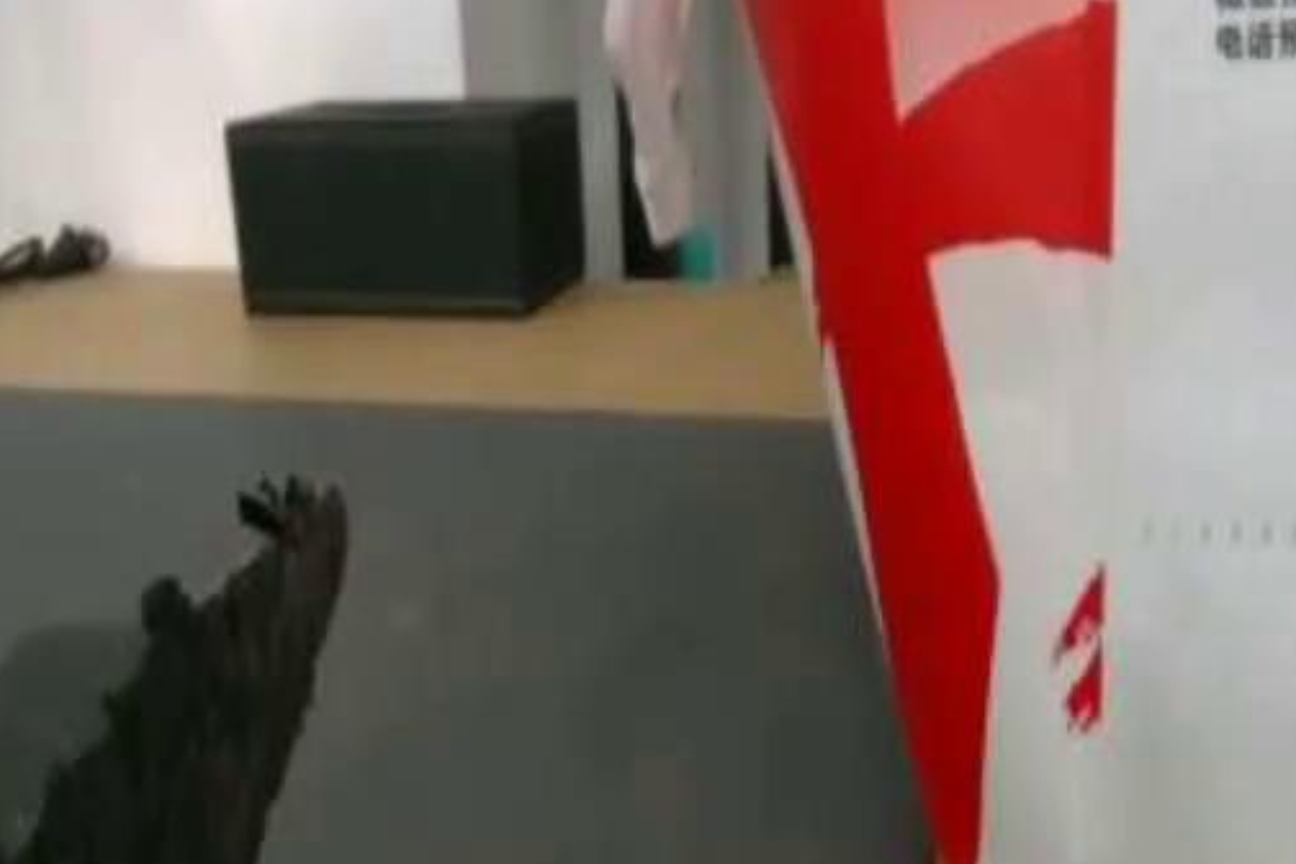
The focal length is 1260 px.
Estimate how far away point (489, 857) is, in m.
0.36
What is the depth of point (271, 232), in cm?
81.6
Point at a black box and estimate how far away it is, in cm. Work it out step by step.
Pixel: (376, 207)
Edge pixels: (235, 207), (579, 207)
Size in pixels = 579 − 235 = 344 px
Actual size ≈ 22.3 cm
Depth = focal length × actual size ÷ size in pixels = 1260 × 22.3 ÷ 344 = 81.7 cm
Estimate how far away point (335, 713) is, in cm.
42.3
